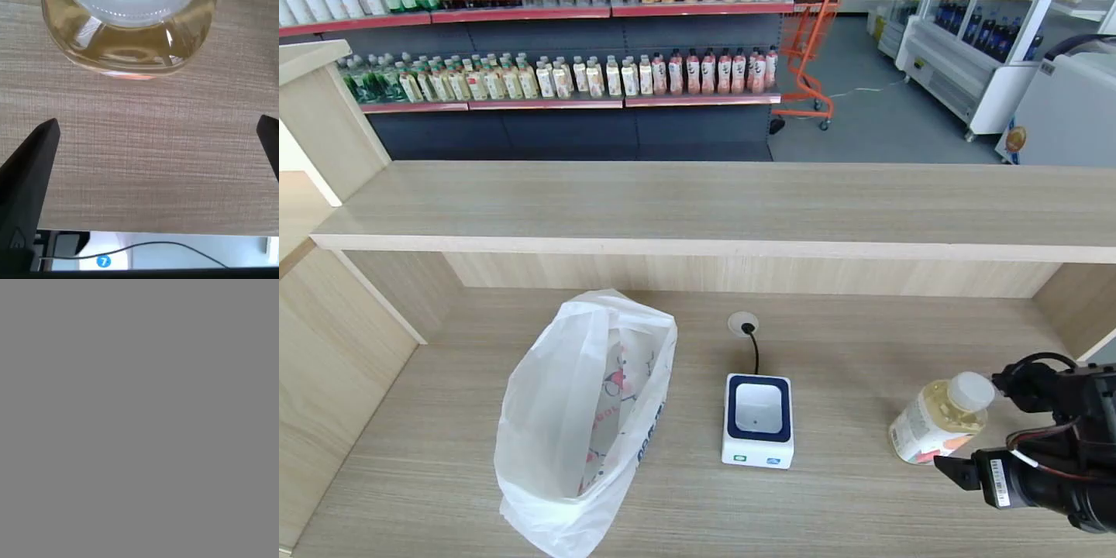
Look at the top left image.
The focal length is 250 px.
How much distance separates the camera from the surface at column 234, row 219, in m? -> 0.257 meters
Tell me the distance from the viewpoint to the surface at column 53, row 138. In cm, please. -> 11.8 centimeters
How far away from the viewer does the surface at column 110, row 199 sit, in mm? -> 244 millimeters
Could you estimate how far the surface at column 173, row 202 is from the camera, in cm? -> 25.0 centimeters
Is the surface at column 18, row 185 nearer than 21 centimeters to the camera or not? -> Yes
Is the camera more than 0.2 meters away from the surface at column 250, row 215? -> Yes
